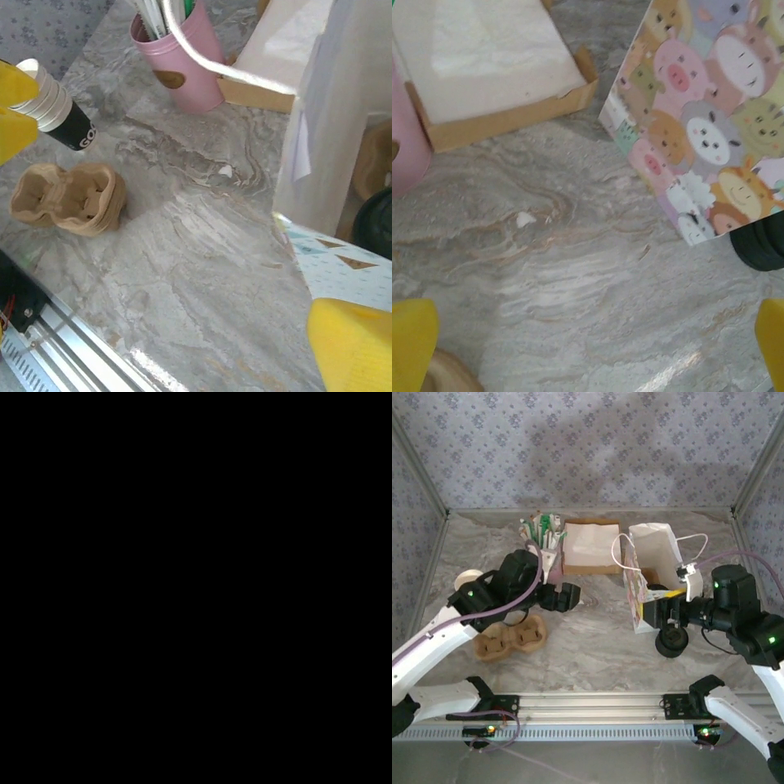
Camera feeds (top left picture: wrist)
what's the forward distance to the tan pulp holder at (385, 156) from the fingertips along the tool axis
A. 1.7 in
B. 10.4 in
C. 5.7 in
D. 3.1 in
B.

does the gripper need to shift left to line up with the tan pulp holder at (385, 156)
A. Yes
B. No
B.

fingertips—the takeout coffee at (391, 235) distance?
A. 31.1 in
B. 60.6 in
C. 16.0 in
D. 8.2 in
D.

